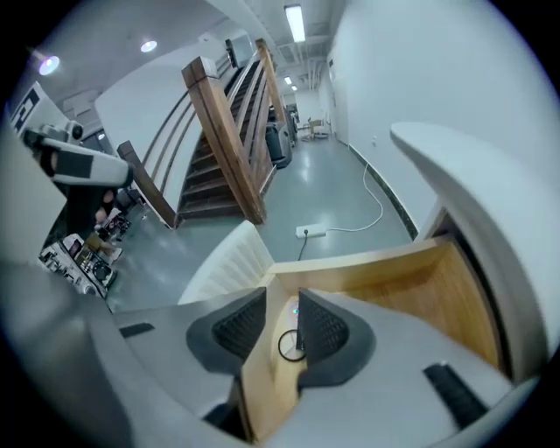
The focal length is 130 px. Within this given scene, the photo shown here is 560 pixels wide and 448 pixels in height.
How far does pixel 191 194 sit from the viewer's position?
165.4 cm

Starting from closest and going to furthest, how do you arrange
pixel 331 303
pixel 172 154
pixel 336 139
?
pixel 331 303 < pixel 172 154 < pixel 336 139

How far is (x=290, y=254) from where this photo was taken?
0.927 m

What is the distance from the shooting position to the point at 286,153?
2142mm

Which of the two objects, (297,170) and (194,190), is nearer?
(194,190)

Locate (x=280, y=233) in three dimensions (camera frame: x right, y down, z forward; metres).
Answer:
(-0.029, 0.077, 1.100)

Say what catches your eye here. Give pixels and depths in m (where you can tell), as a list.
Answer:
- small dark ring (291, 343)
- white ribbed seat (222, 262): 0.113 m

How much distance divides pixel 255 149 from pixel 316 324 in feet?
5.386

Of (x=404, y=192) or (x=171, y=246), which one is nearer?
(x=404, y=192)

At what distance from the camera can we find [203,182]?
1739mm

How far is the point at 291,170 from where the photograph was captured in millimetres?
2020

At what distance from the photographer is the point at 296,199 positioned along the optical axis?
4.607 feet

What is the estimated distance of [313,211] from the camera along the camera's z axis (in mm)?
1198

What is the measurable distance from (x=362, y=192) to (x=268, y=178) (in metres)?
1.175

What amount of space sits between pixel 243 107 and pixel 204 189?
1095mm

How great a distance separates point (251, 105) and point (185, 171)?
1.446 m

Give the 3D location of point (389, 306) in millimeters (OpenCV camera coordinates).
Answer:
(187, 147, 174)

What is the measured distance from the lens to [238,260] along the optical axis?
126 millimetres
